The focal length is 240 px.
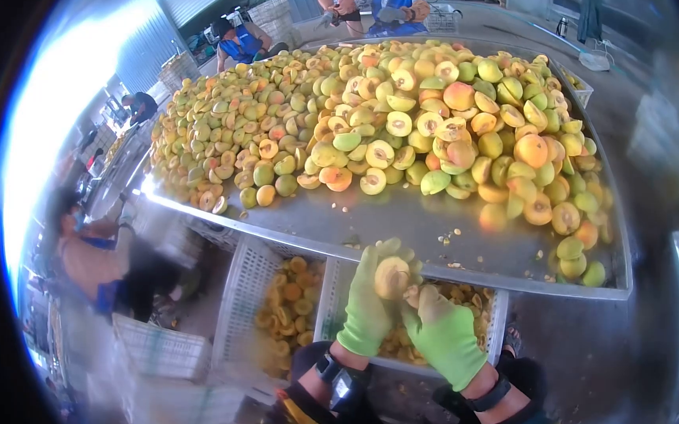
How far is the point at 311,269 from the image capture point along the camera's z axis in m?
0.849

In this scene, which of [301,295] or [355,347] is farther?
[301,295]

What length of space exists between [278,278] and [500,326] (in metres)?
0.715

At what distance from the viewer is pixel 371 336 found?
0.907 feet

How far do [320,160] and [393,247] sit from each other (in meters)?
0.298

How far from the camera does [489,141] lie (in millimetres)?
412

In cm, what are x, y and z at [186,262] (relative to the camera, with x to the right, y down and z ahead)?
(-77.9, 24.1, 102.0)

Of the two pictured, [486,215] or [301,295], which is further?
[301,295]

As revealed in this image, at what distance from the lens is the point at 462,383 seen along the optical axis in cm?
20.5

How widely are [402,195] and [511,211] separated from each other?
0.816 feet

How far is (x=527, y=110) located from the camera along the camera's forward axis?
1.216 feet

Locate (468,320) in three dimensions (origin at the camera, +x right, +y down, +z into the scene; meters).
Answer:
(0.158, 0.137, 0.249)

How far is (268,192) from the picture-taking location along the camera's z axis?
2.071ft

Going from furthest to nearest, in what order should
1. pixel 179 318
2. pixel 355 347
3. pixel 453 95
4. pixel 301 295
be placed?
pixel 179 318 > pixel 301 295 > pixel 453 95 > pixel 355 347

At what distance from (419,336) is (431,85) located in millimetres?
475

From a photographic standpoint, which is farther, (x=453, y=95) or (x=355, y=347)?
(x=453, y=95)

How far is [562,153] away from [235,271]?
97.0 centimetres

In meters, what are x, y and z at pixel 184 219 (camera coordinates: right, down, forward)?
(-0.730, 0.027, 0.961)

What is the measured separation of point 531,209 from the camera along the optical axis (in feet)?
1.219

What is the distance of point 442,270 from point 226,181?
28.74 inches

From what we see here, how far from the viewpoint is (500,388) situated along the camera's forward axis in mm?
184

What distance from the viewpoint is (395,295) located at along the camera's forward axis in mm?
300

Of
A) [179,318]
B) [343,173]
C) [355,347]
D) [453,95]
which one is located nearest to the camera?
[355,347]
